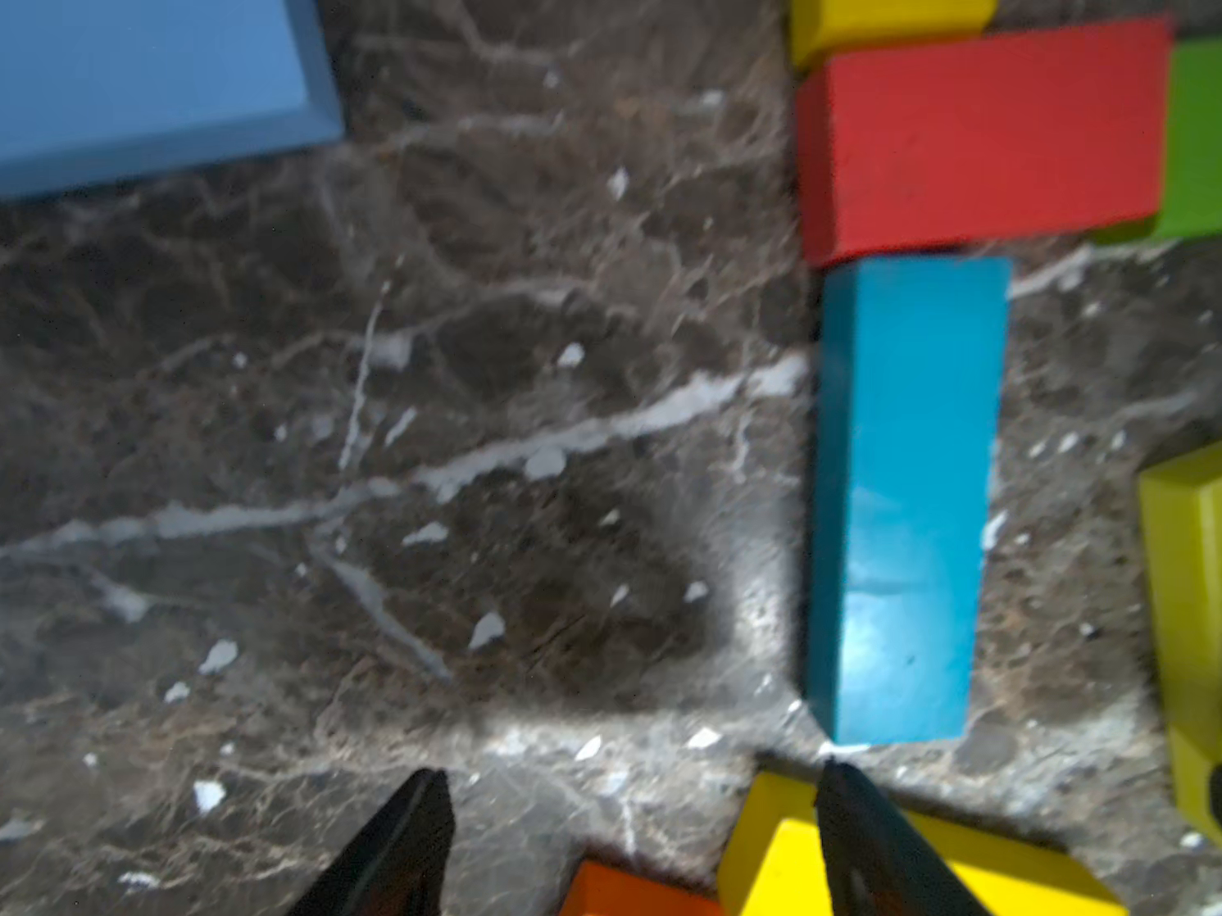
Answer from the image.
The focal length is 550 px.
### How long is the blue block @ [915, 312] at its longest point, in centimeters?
About 8.7 cm.

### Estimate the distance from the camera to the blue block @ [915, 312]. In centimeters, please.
About 9.7 cm.

